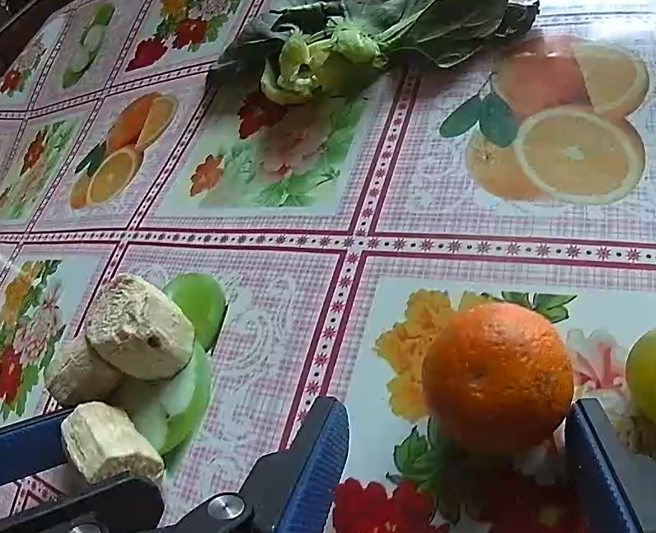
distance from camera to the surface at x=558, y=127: 0.166 metres
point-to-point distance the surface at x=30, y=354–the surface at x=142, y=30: 0.255 metres
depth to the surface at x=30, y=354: 0.219 metres
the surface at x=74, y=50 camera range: 0.390 metres
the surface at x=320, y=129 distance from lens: 0.218 metres
